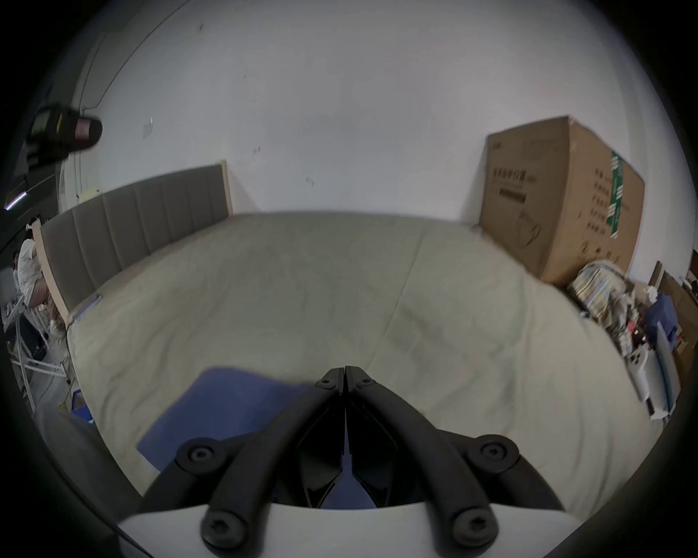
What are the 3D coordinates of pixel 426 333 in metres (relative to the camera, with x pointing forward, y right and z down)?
(0.288, 0.115, 0.080)

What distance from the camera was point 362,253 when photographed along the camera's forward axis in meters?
0.541

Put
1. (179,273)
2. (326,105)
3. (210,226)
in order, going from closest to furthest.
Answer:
(179,273)
(326,105)
(210,226)

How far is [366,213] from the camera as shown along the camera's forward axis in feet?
3.340

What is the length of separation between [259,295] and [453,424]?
36.9cm

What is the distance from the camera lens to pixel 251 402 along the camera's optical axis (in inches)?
7.39

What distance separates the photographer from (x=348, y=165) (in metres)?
0.963

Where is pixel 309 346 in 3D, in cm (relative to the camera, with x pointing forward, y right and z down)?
(26.9, -5.5, 9.1)

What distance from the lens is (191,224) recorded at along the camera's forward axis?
0.843 metres

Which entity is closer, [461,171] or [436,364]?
[436,364]

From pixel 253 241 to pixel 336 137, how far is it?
2.306 ft

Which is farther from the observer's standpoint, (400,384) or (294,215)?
(294,215)

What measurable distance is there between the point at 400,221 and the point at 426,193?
0.821ft

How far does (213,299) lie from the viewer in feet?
1.171

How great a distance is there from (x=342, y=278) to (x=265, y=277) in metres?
0.172

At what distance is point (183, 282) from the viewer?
40.9 centimetres

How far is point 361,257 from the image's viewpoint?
1.695 ft

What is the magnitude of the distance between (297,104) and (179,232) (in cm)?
91.3

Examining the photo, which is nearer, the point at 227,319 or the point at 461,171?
the point at 227,319

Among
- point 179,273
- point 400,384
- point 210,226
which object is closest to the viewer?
point 400,384

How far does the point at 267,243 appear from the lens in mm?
615

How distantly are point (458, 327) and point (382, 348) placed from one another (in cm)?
13.4

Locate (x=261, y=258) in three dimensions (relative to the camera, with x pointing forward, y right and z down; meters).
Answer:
(0.521, -0.234, -0.058)
